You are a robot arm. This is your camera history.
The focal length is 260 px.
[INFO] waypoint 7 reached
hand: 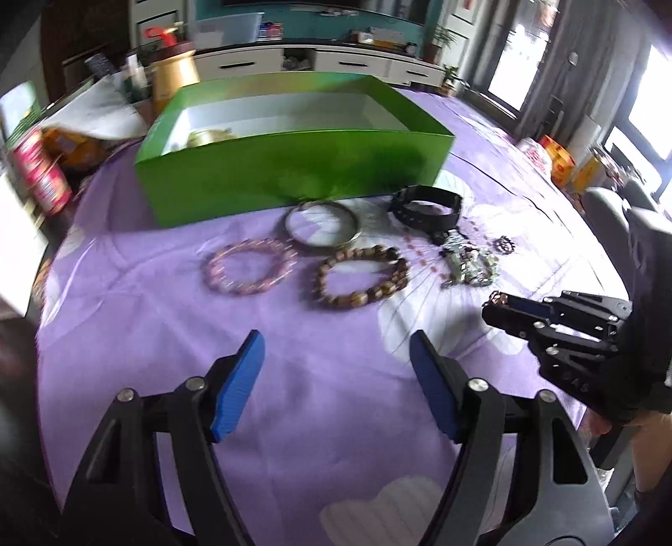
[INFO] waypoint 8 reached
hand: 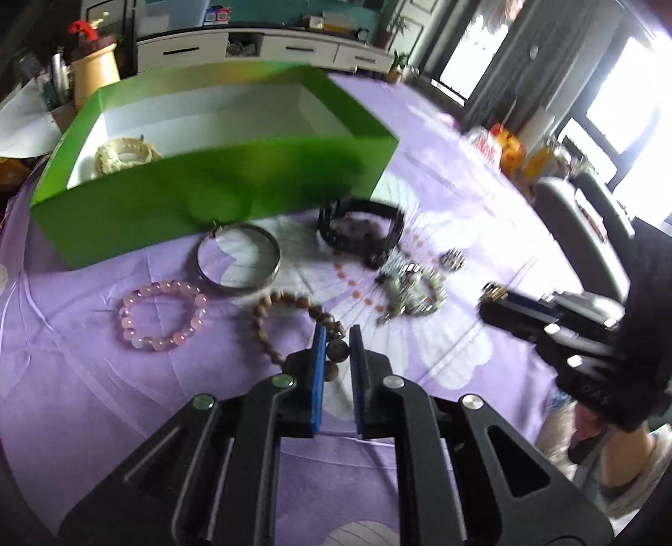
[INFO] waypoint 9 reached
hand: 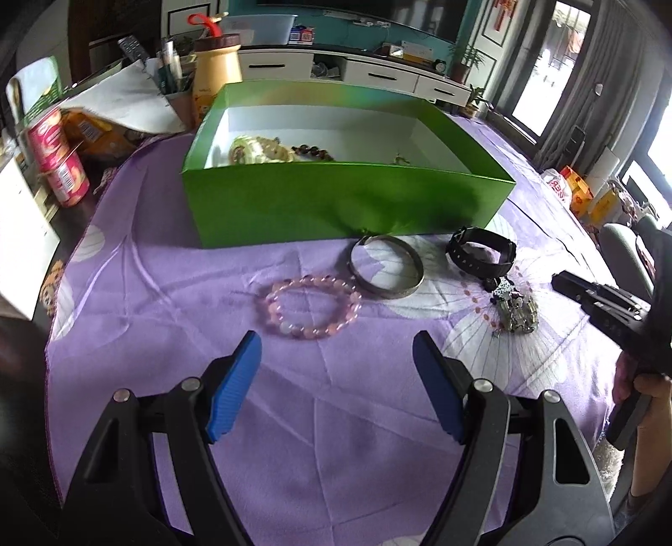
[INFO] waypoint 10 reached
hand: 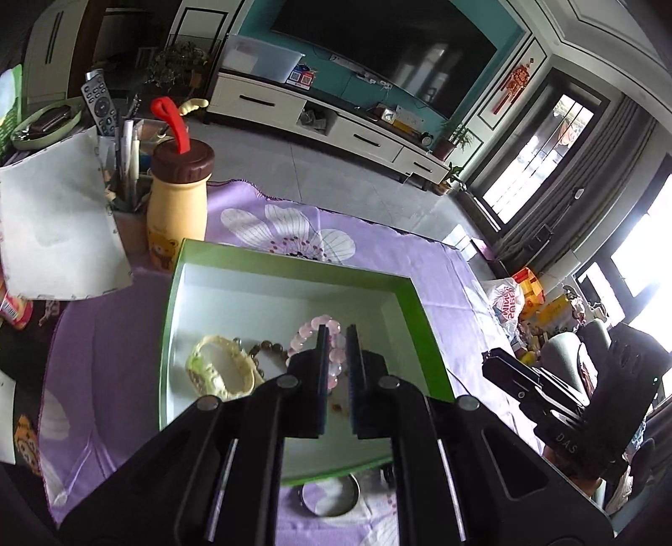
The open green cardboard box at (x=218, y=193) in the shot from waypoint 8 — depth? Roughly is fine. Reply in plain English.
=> The camera is 15 centimeters from the open green cardboard box at (x=218, y=193) in the shot from waypoint 8.
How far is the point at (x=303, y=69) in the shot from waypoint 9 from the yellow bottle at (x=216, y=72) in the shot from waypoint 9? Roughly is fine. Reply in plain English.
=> About 156 centimeters.
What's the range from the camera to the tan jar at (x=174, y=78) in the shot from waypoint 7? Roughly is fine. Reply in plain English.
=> 22 centimeters from the camera.
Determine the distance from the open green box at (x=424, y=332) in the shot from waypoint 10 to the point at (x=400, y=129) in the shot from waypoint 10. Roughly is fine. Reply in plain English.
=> About 206 centimeters.
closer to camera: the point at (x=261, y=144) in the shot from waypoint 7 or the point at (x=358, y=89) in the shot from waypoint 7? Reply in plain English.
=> I'd say the point at (x=261, y=144) in the shot from waypoint 7.
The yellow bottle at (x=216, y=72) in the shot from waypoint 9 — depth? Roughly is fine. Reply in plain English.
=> Estimated at 22 centimeters.
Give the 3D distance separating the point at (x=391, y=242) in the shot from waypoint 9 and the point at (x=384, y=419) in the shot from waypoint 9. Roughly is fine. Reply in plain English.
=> About 14 centimeters, straight-line.
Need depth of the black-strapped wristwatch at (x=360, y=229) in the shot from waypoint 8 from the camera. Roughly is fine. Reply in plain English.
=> That's 22 centimeters.
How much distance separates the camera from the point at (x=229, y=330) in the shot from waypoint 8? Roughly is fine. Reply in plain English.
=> It's 14 centimeters away.
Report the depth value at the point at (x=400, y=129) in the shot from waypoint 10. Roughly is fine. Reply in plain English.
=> Approximately 190 centimeters.
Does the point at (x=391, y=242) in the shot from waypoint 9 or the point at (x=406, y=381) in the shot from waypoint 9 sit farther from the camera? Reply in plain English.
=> Farther: the point at (x=391, y=242) in the shot from waypoint 9
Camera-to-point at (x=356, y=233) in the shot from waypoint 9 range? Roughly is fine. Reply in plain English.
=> Estimated at 21 centimeters.
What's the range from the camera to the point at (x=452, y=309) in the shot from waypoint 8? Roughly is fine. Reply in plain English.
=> That's 20 centimeters.
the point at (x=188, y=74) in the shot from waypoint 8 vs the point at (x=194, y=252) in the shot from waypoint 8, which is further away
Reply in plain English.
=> The more distant is the point at (x=188, y=74) in the shot from waypoint 8.
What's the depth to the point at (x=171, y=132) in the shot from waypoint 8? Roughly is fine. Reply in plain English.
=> Approximately 22 centimeters.
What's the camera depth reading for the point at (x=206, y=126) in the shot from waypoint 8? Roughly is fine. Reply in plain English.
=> 24 centimeters, roughly.
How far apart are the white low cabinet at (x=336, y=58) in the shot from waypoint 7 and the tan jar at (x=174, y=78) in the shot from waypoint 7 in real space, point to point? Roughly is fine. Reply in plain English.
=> About 171 centimeters apart.
